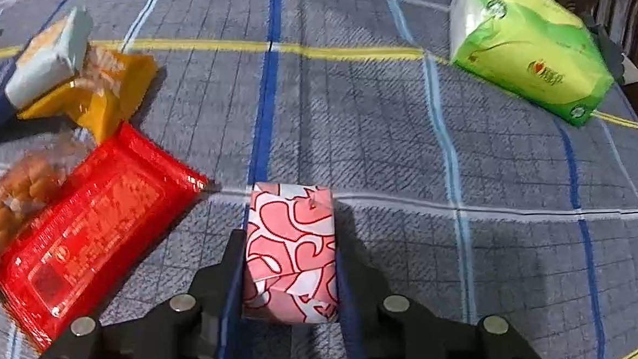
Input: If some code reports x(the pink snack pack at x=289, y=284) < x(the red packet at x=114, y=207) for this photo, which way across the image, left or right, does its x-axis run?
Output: left
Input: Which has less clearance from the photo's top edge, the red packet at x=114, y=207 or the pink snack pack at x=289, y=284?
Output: the red packet
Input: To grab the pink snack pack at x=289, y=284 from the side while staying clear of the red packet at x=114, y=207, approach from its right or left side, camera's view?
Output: right
